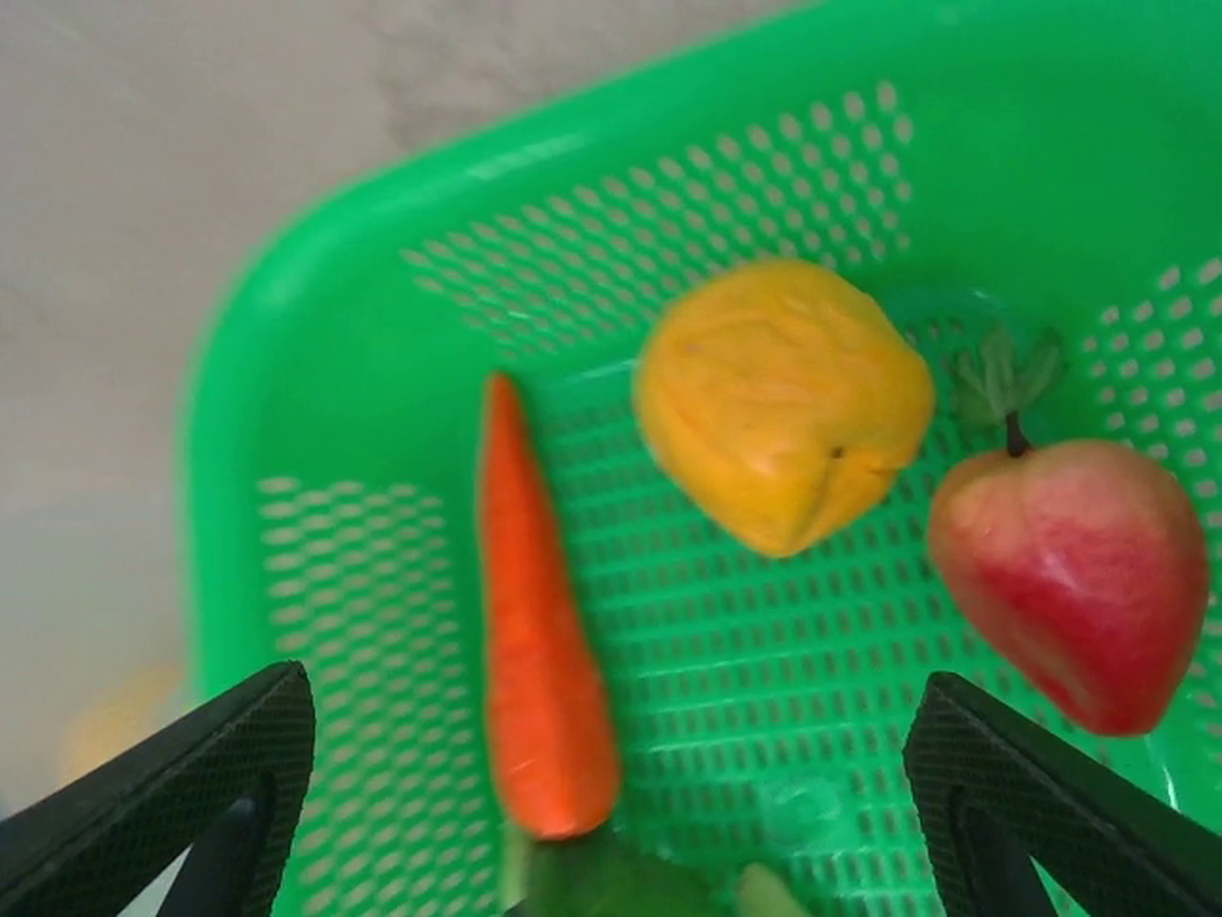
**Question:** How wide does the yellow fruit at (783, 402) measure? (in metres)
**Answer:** Looks like 0.074 m.

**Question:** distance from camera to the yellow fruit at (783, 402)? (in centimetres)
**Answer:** About 17.3 cm.

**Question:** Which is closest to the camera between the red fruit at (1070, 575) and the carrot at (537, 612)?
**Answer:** The red fruit, I think.

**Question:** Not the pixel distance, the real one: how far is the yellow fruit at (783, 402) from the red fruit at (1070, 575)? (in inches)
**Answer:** It comes to 2.8 in.

